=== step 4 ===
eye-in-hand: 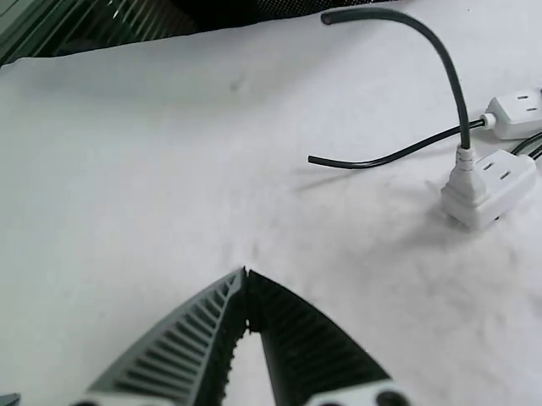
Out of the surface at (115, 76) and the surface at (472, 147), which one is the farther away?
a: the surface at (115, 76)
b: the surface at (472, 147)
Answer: a: the surface at (115, 76)
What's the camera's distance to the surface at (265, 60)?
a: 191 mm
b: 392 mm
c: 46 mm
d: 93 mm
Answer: b: 392 mm
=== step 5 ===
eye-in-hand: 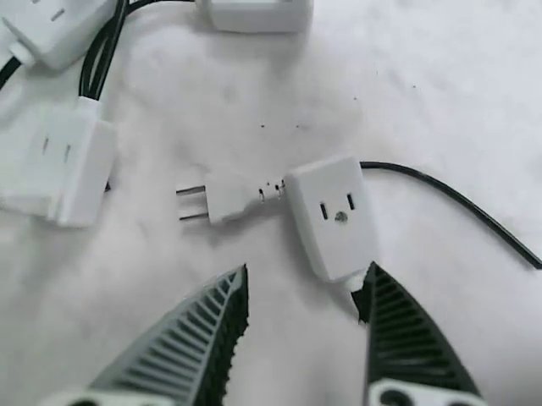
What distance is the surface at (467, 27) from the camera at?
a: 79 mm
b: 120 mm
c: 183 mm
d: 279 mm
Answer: c: 183 mm
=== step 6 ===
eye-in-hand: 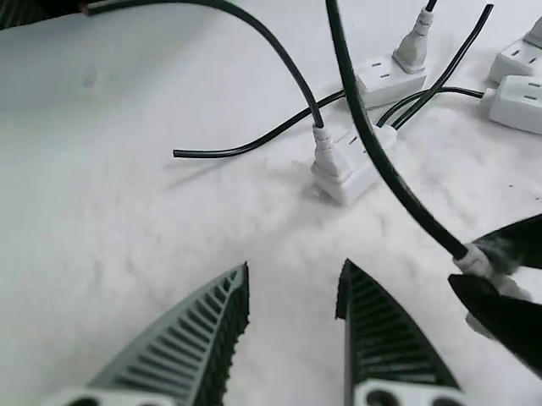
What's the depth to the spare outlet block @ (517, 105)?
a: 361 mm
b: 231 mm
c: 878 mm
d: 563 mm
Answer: b: 231 mm
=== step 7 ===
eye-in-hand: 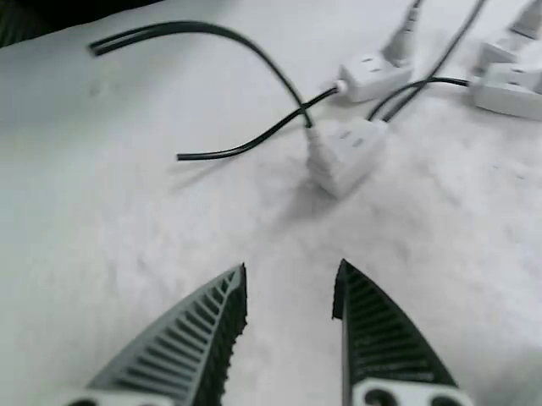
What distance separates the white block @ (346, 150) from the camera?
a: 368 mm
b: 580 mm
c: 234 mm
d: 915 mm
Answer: c: 234 mm
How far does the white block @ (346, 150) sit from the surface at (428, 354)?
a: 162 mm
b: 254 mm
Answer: a: 162 mm
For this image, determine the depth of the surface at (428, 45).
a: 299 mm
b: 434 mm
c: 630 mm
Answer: a: 299 mm
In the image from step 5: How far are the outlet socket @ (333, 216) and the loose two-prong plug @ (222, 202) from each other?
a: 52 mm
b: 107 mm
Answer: a: 52 mm
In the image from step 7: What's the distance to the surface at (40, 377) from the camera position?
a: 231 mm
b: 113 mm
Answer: a: 231 mm
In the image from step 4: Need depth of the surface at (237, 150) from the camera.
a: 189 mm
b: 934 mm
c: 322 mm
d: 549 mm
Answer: c: 322 mm
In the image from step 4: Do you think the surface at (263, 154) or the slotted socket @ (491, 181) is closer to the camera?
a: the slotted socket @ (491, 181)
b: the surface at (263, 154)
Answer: a: the slotted socket @ (491, 181)
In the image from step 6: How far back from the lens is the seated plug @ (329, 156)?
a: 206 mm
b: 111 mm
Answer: a: 206 mm
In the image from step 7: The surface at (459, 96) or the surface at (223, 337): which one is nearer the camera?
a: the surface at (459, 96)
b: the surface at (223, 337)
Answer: b: the surface at (223, 337)
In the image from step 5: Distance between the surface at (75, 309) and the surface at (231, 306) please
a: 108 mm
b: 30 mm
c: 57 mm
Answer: a: 108 mm
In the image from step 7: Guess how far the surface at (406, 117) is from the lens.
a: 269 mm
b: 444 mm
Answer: a: 269 mm
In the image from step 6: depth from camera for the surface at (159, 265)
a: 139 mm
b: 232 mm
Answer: b: 232 mm
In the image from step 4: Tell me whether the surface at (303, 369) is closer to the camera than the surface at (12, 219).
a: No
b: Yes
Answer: b: Yes
